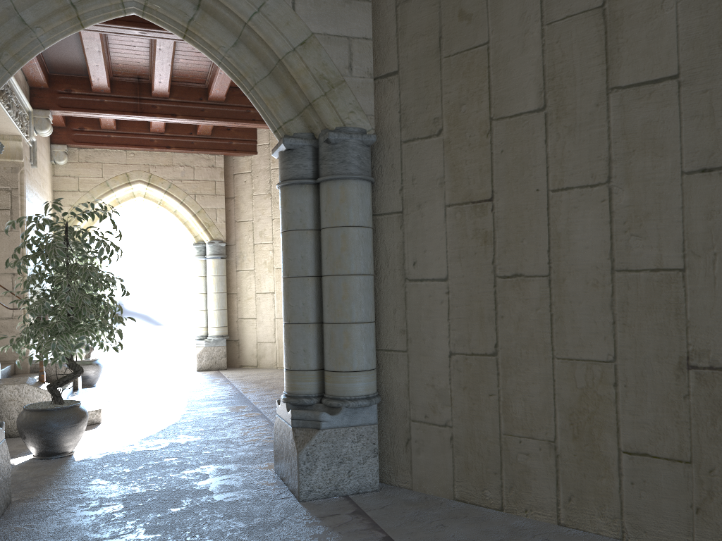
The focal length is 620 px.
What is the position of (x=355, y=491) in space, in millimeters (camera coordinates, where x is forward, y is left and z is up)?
(2993, 29, -920)

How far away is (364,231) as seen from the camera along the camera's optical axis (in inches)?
119

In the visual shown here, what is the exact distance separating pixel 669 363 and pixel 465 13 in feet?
5.66

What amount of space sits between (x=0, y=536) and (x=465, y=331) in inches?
84.2

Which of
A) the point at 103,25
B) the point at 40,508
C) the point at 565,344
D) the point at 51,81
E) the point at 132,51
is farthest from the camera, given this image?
the point at 51,81

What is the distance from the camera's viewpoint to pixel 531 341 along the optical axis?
2596 mm

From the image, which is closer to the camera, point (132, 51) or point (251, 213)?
point (132, 51)

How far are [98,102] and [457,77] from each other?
5000mm

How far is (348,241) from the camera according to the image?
118 inches

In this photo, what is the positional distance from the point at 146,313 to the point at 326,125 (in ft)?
25.5

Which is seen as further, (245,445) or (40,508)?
(245,445)

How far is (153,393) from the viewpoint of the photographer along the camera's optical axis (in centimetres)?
649

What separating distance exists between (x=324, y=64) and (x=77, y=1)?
1123 mm

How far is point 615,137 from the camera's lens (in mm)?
2349

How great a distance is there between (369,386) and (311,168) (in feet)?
3.64

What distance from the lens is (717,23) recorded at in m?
2.11

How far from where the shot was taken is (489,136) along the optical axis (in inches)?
107

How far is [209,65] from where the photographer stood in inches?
249

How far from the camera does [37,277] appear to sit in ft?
12.3

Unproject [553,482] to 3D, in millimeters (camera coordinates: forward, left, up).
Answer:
(2543, -785, -744)

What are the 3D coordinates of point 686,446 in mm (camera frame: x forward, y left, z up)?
(2206, -1149, -521)

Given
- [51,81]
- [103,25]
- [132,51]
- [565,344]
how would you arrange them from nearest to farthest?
[565,344]
[103,25]
[132,51]
[51,81]

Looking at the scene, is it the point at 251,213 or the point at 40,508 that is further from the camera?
the point at 251,213
